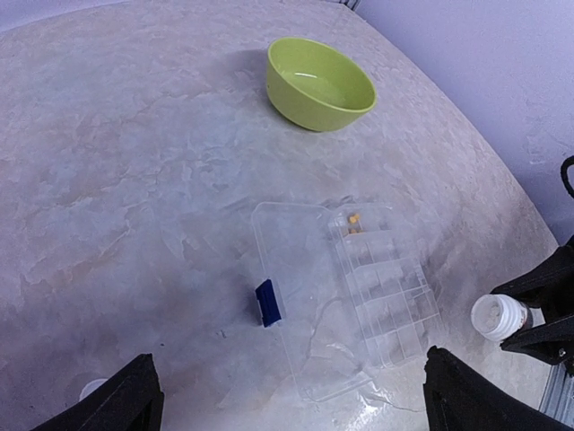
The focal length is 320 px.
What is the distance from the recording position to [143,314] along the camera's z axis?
165 millimetres

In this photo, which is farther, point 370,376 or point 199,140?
point 199,140

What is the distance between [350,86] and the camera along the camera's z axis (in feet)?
1.026

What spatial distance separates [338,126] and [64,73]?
26.7cm

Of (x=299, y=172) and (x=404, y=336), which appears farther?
(x=299, y=172)

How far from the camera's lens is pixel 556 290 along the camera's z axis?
0.186 meters

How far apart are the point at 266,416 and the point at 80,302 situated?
0.128 metres

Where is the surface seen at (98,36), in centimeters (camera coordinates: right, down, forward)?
(-20.6, -19.5, 26.3)

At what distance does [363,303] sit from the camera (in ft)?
0.736

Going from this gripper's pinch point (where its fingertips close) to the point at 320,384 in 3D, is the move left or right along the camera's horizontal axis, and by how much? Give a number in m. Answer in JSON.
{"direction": "right", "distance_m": 0.020}

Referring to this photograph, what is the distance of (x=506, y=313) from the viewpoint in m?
0.163

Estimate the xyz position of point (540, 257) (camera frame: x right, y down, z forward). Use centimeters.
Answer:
(39.0, 6.4, 37.9)

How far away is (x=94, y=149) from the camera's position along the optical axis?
203 millimetres

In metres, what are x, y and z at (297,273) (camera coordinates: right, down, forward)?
(0.006, 0.040, 0.217)

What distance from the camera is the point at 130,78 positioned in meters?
0.250

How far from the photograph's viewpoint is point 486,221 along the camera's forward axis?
35.1 centimetres

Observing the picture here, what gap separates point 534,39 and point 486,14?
105 mm

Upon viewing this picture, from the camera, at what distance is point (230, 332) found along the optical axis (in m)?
0.180

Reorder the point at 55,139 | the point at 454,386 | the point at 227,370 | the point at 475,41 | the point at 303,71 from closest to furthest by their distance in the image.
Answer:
the point at 454,386 → the point at 227,370 → the point at 55,139 → the point at 303,71 → the point at 475,41

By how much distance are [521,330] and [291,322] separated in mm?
161

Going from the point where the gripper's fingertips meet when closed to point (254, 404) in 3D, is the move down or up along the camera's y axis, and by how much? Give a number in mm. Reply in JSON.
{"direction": "down", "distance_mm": 59}

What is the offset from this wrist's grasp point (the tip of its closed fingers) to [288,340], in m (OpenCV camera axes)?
(-0.001, 0.028, 0.096)

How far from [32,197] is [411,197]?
0.332 metres

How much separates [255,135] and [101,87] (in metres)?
0.148

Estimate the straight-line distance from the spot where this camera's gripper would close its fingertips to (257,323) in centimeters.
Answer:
9.8

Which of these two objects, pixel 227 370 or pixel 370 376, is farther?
pixel 370 376

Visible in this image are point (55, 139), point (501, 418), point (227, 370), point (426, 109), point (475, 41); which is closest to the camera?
point (501, 418)
